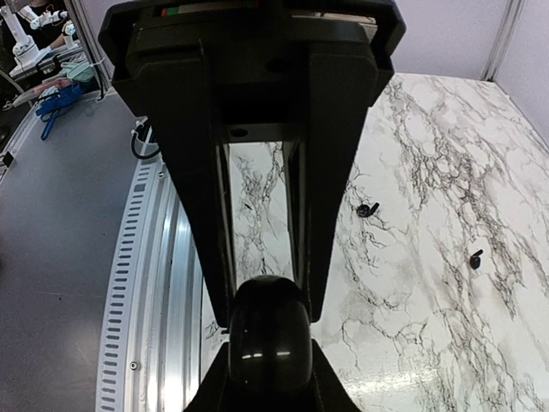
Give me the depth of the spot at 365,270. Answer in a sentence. The depth is 327 millimetres.
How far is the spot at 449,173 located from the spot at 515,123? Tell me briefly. Close to 308 millimetres.
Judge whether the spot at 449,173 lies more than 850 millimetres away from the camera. nope
